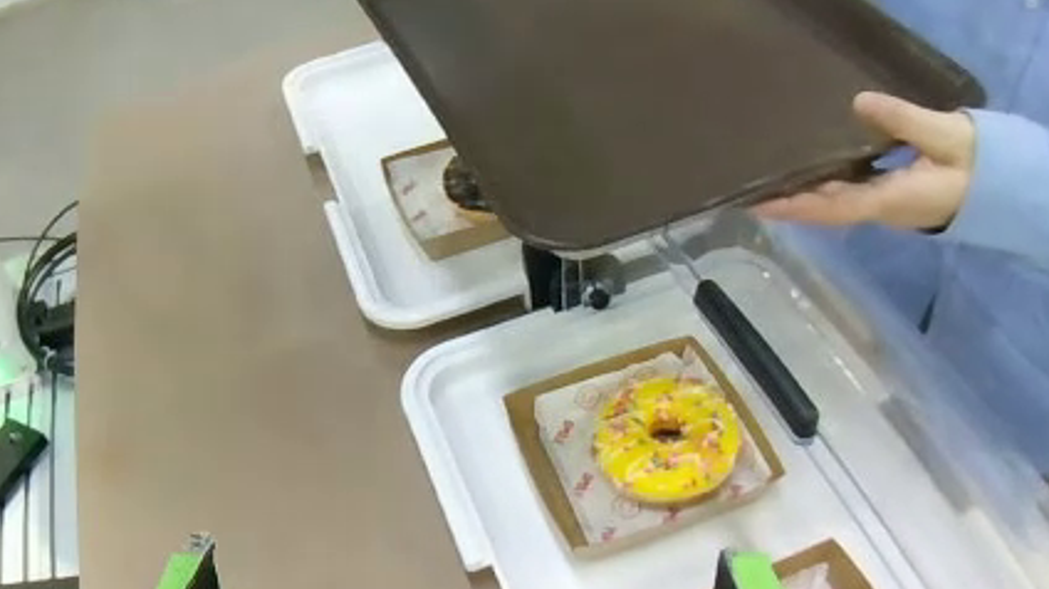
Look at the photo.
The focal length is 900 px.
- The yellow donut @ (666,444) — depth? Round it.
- Close to 0.55 meters.
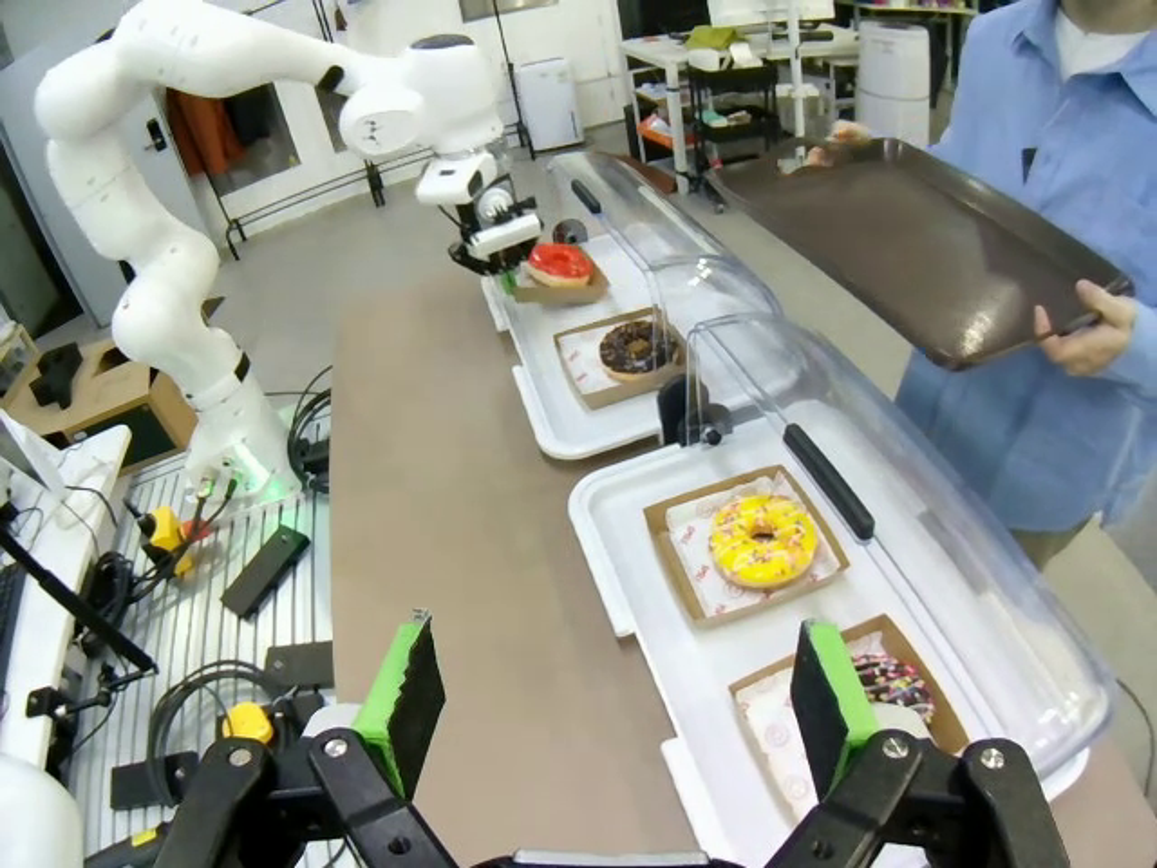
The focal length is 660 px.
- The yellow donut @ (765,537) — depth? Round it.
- Close to 0.55 meters.
